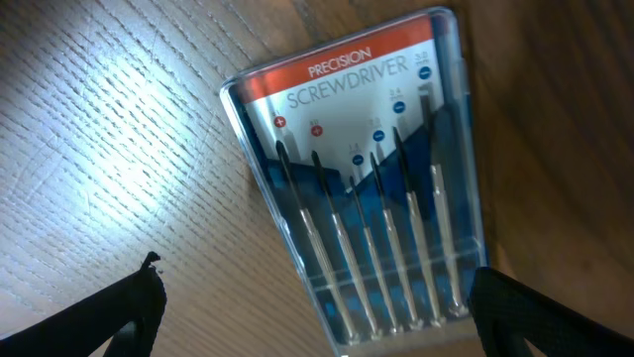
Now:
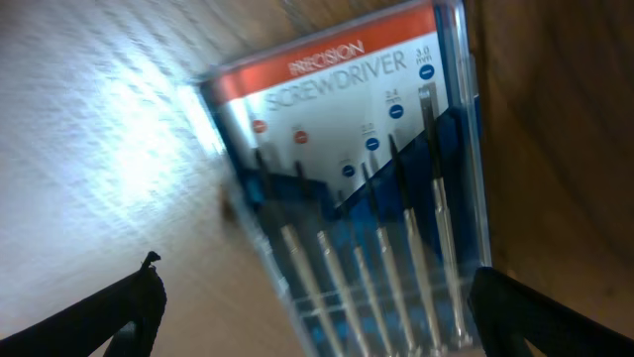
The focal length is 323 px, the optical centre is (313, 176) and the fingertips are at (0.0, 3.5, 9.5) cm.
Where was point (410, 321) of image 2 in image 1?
[412, 294]
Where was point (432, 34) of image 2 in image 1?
[429, 41]
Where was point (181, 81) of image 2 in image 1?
[212, 83]
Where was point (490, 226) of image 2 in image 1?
[482, 206]
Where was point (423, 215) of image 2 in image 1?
[423, 197]
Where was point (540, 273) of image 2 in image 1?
[525, 247]
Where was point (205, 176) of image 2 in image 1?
[232, 166]
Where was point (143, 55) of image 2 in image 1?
[179, 60]
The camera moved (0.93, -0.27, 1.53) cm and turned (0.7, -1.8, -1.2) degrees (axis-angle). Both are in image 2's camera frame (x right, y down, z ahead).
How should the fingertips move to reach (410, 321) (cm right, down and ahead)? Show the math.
In image 1: (412, 294)
Lens distortion: small
Without the rotation = (412, 294) rotated by (-0.7, 1.8, 1.2) degrees = (421, 302)
Shift in y = 302 - 321 = -19 px
Pixels from centre = 302 - 176 = 126 px
Depth = (focal length * move down - pixels from centre * move ahead) / shift = (323 * (-0.27) - 126 * 1.53) / (-19) = (-87.21 - 192.78) / (-19) = -279.99 / (-19) = 14.7 cm
Right of the camera = (x - centre x) * depth / focal length = (410 - 313) * 14.7 / 323 = 4.4 cm
Down from the camera = (y - centre y) * depth / focal length = (321 - 176) * 14.7 / 323 = 6.6 cm
From the fingertips = (right, down, depth) - fingertips = (4.4, 6.6, 14.7) - (0.0, 3.5, 9.5) = (4.4, 3.1, 5.2) cm
If I closed now, would that point be between the fingertips? no
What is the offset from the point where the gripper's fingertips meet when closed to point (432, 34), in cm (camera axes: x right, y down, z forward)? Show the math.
In image 1: (429, 41)
Lens distortion: small
Without the rotation = (429, 41) rotated by (-0.7, 1.8, 1.2) degrees = (443, 47)
Shift in y = 47 - 34 = 13 px
Pixels from centre = 47 - 176 = -129 px
Depth = (focal length * move down - pixels from centre * move ahead) / shift = (323 * (-0.27) - (-129) * 1.53) / 13 = (-87.21 - (-197.37)) / 13 = 110.16 / 13 = 8.5 cm
Right of the camera = (x - centre x) * depth / focal length = (432 - 313) * 8.5 / 323 = 3.1 cm
Down from the camera = (y - centre y) * depth / focal length = (34 - 176) * 8.5 / 323 = -3.7 cm
From the fingertips = (right, down, depth) - fingertips = (3.1, -3.7, 8.5) - (0.0, 3.5, 9.5) = (3.1, -7.2, -1.0) cm
If I closed now, would that point be between the fingertips? no
